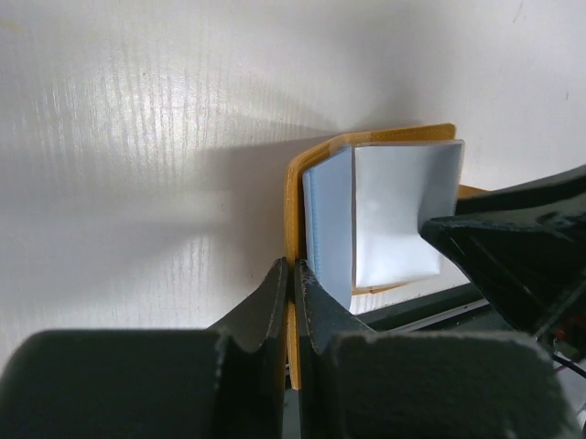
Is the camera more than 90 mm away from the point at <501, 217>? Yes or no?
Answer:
Yes.
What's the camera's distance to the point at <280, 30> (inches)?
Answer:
6.3 in.
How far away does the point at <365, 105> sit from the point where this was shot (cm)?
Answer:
19.7 cm.
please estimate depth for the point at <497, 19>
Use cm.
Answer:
23.6 cm.
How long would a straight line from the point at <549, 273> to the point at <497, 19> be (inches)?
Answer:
7.0 in.
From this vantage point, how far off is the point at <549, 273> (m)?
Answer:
0.160 m.
